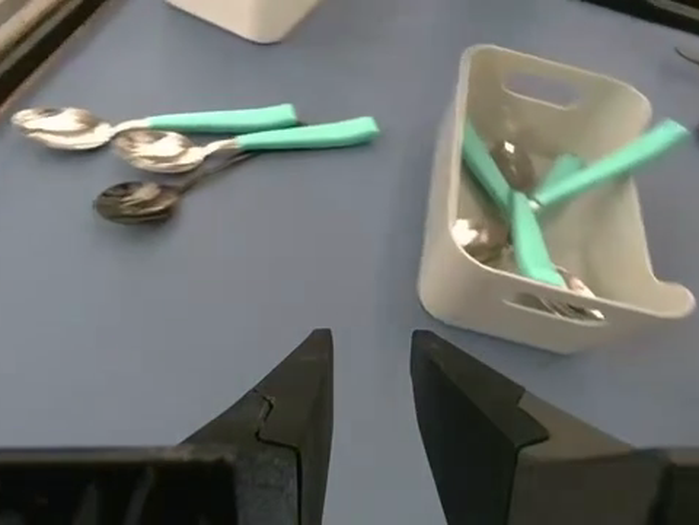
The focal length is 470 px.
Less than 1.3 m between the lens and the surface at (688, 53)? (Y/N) Y
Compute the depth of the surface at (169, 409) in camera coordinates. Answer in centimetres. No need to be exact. about 25 cm
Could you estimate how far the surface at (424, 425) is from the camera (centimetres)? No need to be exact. about 10 cm
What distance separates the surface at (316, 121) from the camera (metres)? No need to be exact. about 0.39 m
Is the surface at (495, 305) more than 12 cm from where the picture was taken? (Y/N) Y
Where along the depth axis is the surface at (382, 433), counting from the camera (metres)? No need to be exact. about 0.27 m
